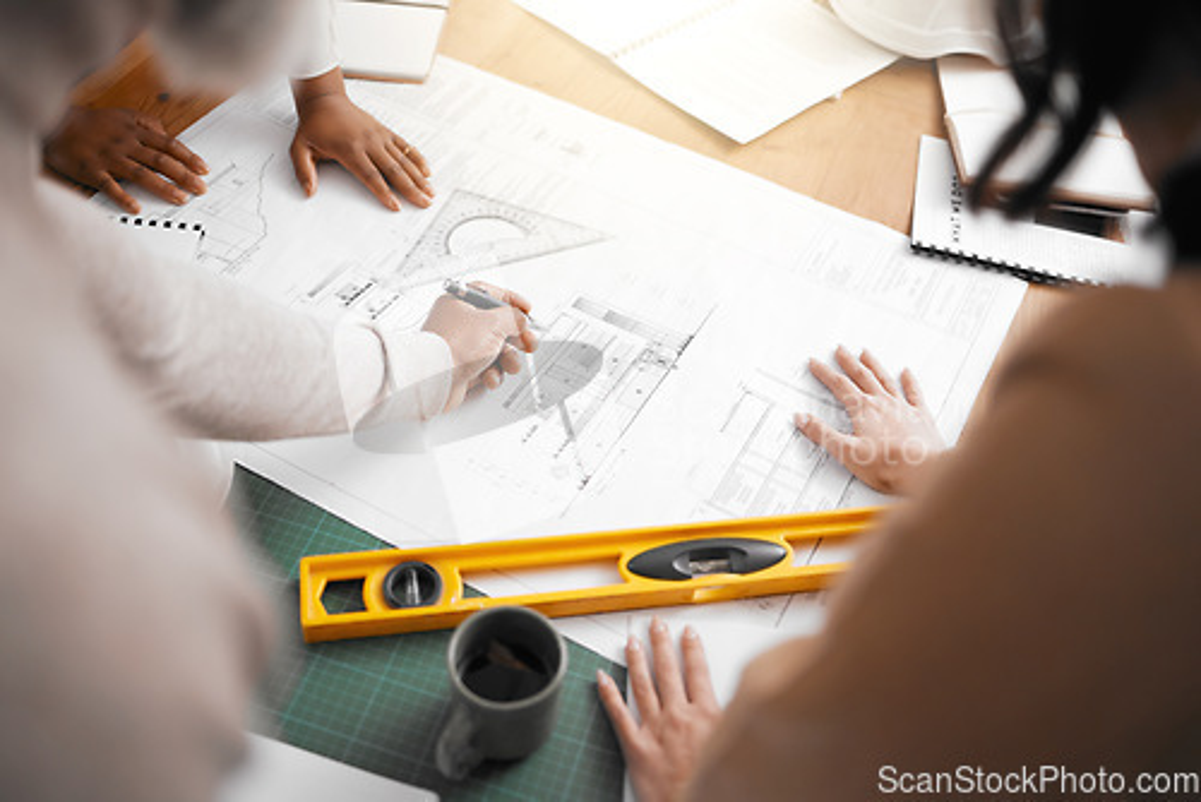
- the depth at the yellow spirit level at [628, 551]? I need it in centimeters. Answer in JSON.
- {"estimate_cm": 95.7}
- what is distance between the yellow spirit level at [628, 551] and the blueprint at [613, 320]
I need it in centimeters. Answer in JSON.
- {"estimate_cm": 24.7}
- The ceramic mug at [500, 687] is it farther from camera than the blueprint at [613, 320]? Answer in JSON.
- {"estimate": false}
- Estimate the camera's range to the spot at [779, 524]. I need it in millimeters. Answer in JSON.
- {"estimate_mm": 986}
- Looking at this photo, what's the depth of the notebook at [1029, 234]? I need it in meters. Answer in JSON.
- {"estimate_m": 1.279}
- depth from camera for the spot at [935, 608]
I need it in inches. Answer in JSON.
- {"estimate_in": 25.8}
